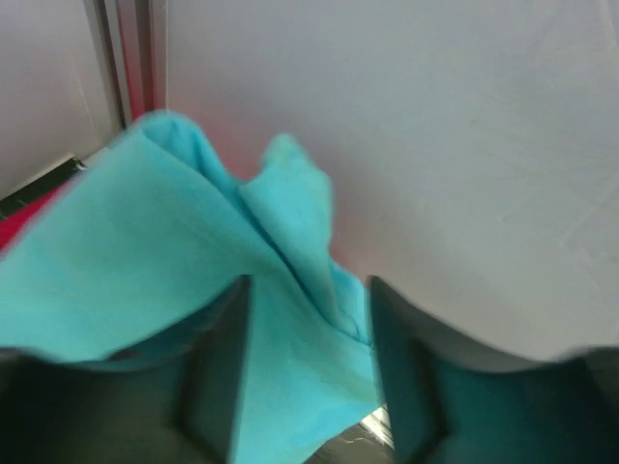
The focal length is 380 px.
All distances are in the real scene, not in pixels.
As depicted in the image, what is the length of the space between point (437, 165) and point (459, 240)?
0.041 m

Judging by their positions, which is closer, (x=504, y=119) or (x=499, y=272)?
(x=504, y=119)

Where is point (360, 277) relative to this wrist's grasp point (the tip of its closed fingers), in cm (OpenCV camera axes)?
(3.4, 0.9, 11.3)

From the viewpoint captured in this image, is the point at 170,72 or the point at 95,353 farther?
the point at 170,72

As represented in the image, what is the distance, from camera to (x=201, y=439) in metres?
0.080

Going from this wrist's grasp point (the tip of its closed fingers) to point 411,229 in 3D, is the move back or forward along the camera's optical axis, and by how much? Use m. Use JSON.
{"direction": "forward", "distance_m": 0.045}

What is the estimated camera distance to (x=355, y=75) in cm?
15.1

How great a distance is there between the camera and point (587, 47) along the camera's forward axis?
9.8cm

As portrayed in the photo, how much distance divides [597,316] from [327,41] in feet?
0.521

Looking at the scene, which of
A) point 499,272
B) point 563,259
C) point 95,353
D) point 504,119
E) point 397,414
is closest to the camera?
point 397,414

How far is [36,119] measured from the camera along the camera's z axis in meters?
0.233

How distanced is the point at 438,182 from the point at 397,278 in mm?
87

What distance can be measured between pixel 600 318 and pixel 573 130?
89mm

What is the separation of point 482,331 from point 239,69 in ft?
0.638

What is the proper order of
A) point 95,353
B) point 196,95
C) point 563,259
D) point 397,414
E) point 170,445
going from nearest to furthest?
point 170,445
point 397,414
point 563,259
point 95,353
point 196,95

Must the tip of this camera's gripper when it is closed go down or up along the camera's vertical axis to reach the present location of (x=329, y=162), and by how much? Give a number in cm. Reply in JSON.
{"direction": "up", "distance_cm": 5.8}

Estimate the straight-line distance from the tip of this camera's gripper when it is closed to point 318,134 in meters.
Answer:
0.081

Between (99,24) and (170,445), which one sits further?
(99,24)

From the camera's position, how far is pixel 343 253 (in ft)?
0.835

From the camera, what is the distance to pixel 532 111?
117mm

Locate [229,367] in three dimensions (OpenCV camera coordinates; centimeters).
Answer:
(-2.3, 3.6, 10.5)

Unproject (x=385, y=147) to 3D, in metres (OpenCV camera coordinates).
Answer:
(0.032, -0.039, 0.167)

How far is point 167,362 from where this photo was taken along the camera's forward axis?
6.9 centimetres

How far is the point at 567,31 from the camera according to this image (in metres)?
0.098

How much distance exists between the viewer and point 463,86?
0.126 meters

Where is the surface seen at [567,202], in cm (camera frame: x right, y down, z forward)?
(8.8, -1.2, 13.1)

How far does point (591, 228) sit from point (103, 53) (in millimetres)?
269
